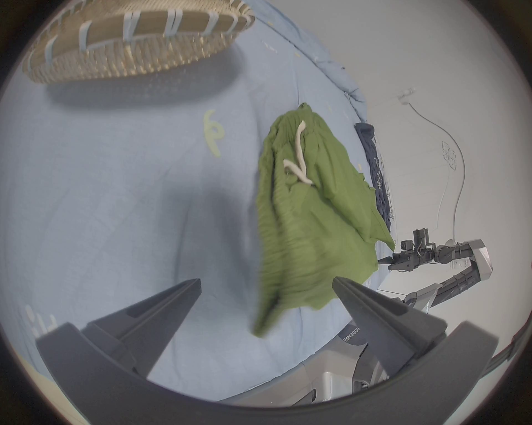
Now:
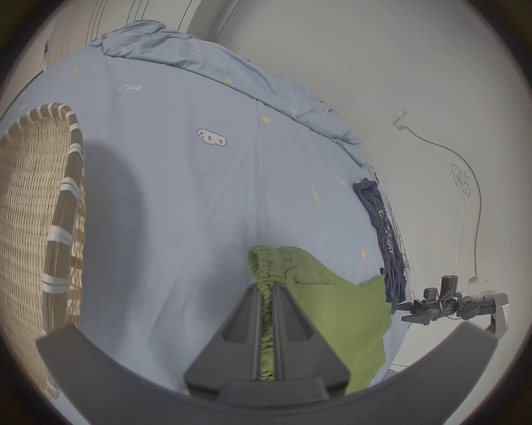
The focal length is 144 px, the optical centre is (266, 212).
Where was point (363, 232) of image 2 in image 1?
[359, 154]
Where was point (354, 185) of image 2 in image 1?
[355, 125]
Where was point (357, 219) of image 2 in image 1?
[356, 144]
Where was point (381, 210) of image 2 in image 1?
[375, 158]
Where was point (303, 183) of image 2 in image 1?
[321, 96]
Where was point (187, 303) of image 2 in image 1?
[267, 97]
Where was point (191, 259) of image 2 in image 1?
[269, 83]
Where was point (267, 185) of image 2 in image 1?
[302, 82]
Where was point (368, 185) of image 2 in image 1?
[367, 127]
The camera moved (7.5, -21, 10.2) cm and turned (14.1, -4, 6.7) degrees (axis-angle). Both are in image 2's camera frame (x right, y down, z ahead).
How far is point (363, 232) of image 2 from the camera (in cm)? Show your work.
Match in image 1: (359, 154)
Lens distortion: too large to triangulate
Estimated depth: about 39.6 cm
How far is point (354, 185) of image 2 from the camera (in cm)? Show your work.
Match in image 1: (355, 125)
Lens distortion: too large to triangulate
Estimated depth: about 48.7 cm
